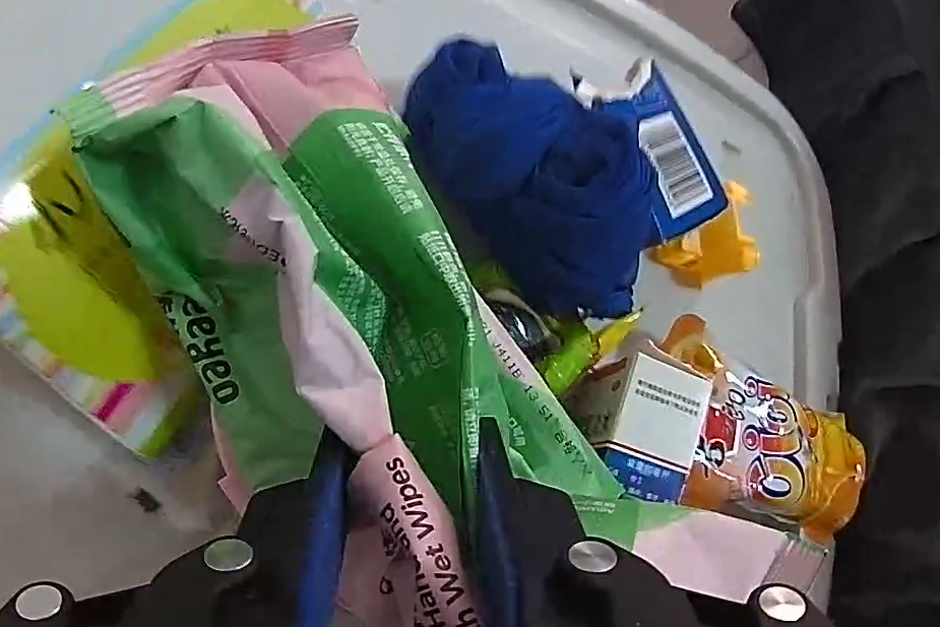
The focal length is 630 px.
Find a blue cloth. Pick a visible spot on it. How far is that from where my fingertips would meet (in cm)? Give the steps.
Where the fingertips would meet: at (412, 456), depth ≈ 13.1 cm
Blue cloth: at (548, 178), depth ≈ 18.8 cm
Forward = object depth - fingertip depth = 18.8 - 13.1 = 5.7 cm
Right of the fingertips ≈ 4.2 cm
Down from the fingertips ≈ -7.0 cm
Straight-line distance = sqrt(forward^2 + right^2 + down^2) = sqrt(5.7^2 + 4.2^2 + (-7.0)^2) = 10.0 cm
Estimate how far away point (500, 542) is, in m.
0.084
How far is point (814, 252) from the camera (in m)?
0.339
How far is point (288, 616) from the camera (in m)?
0.069
